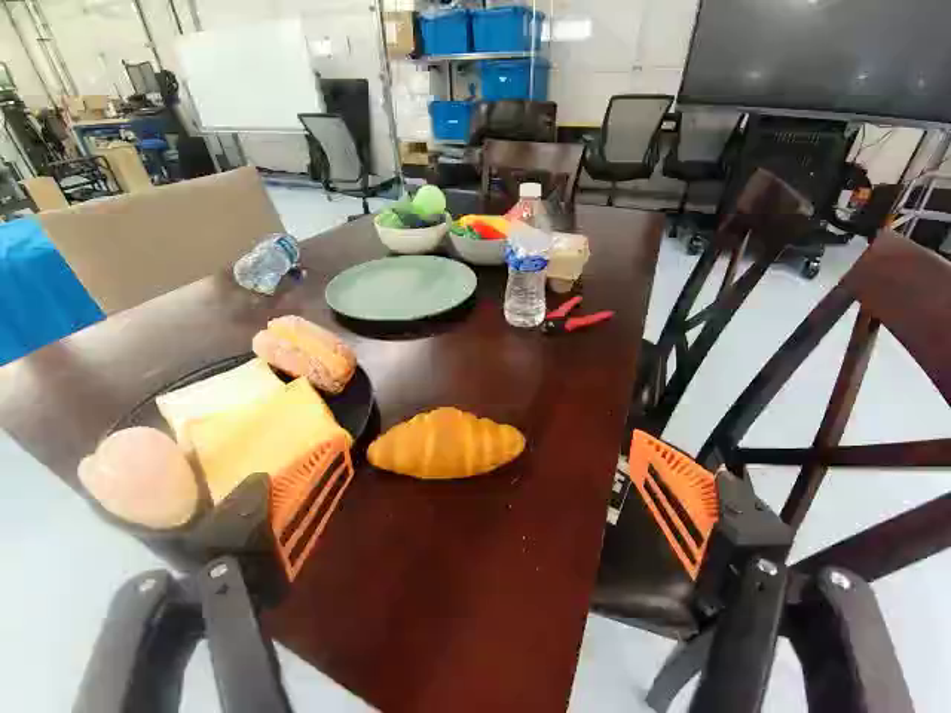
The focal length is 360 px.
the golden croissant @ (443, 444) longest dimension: 13.9 centimeters.
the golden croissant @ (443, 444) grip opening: 6.3 centimeters.
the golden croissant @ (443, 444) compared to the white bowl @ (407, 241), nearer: The golden croissant.
